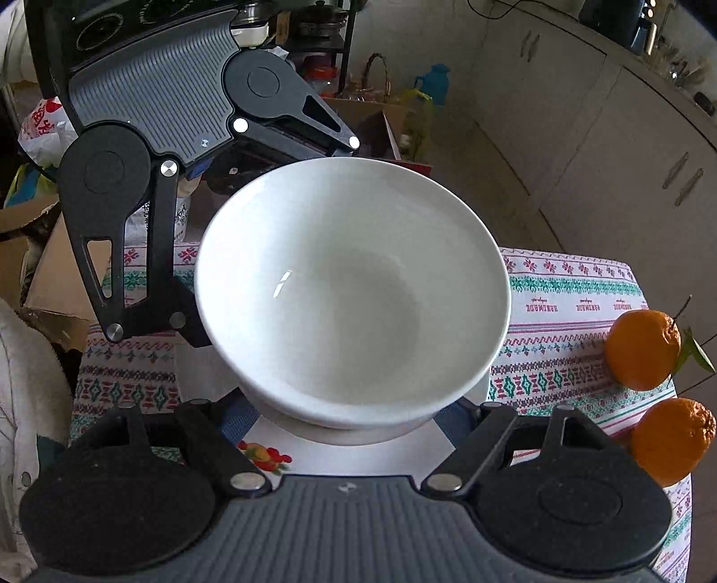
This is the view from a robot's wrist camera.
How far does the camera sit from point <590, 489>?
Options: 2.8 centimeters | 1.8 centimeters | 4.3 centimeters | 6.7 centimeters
4.3 centimeters
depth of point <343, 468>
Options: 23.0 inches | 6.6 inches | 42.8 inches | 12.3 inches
6.6 inches
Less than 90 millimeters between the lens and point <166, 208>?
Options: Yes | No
No
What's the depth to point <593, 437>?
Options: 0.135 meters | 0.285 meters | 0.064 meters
0.064 meters
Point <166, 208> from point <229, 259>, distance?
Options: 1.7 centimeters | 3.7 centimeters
3.7 centimeters
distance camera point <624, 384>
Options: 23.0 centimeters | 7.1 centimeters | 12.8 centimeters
23.0 centimeters
